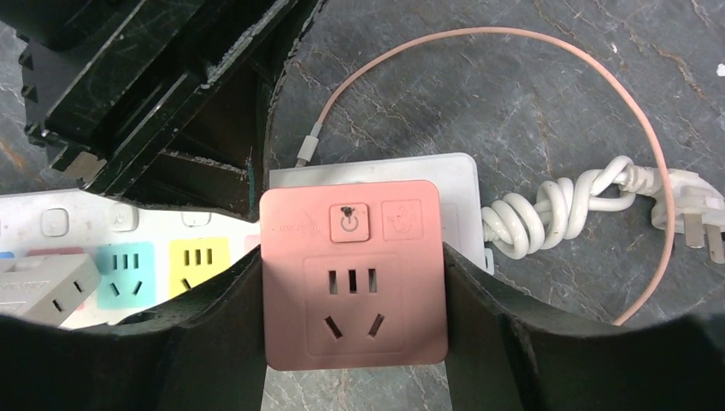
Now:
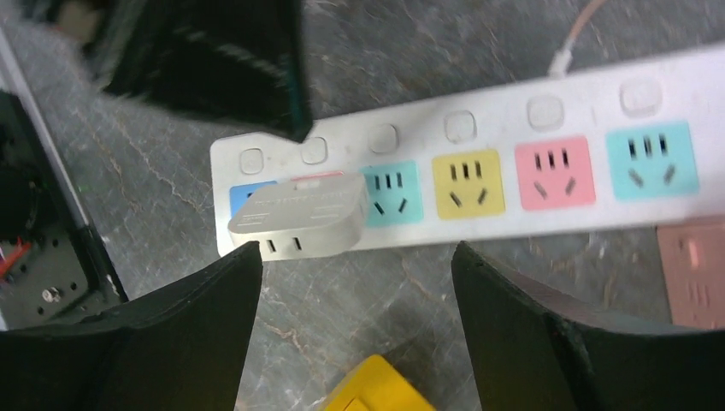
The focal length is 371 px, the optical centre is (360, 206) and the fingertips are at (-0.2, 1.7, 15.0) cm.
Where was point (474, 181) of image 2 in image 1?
[204, 267]
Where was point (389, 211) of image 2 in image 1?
[123, 293]
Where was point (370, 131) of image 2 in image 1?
[111, 207]
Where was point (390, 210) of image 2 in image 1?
[124, 292]
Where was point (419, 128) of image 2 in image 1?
[158, 210]
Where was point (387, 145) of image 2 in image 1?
[128, 224]
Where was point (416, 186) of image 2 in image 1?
[152, 268]
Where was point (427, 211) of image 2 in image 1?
[159, 295]
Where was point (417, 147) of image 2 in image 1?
[156, 229]
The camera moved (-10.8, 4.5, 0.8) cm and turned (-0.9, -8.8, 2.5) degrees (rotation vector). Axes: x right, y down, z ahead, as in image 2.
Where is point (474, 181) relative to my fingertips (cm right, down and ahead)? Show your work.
Same point in image 1: (204, 267)
Lens distortion: small
Without the rotation = (204, 267) rotated by (0.9, 8.8, -2.5) degrees = (270, 263)
Parallax in x = 270 - 474 = -204 px
Pixels from centre = 270 - 360 = -90 px
Depth = (focal length * move right - pixels from centre * move ahead) / parallax = (371 * (-10.8) - (-90) * 0.8) / (-204) = (-4006.8 - (-72)) / (-204) = -3934.8 / (-204) = 19.3 cm
Right of the camera = (x - centre x) * depth / focal length = (474 - 360) * 19.3 / 371 = 5.9 cm
Down from the camera = (y - centre y) * depth / focal length = (181 - 206) * 19.3 / 371 = -1.3 cm
Offset = (right, down, depth) - fingertips = (5.9, -1.3, 19.3) - (-0.2, 1.7, 15.0) = (6.1, -3.0, 4.3) cm
Between the fingers? no
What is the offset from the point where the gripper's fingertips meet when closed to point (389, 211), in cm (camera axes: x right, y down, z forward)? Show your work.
Same point in image 1: (123, 293)
Lens distortion: small
Without the rotation = (123, 293) rotated by (0.9, 8.8, -2.5) degrees = (201, 289)
Parallax in x = 201 - 389 = -188 px
Pixels from centre = 201 - 360 = -159 px
Depth = (focal length * move right - pixels from centre * move ahead) / parallax = (371 * (-10.8) - (-159) * 0.8) / (-188) = (-4006.8 - (-127.2)) / (-188) = -3879.6 / (-188) = 20.6 cm
Right of the camera = (x - centre x) * depth / focal length = (389 - 360) * 20.6 / 371 = 1.6 cm
Down from the camera = (y - centre y) * depth / focal length = (211 - 206) * 20.6 / 371 = 0.3 cm
Offset = (right, down, depth) - fingertips = (1.6, 0.3, 20.6) - (-0.2, 1.7, 15.0) = (1.8, -1.4, 5.6) cm
Between the fingers? no
